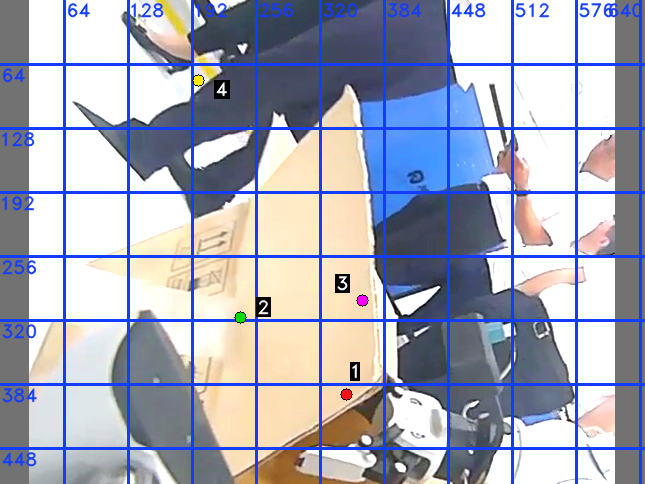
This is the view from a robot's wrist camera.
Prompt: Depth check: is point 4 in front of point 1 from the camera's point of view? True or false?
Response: False.

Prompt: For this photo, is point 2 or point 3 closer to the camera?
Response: point 3

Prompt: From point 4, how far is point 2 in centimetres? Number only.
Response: 221.3

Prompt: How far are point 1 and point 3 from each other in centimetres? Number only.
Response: 4.3

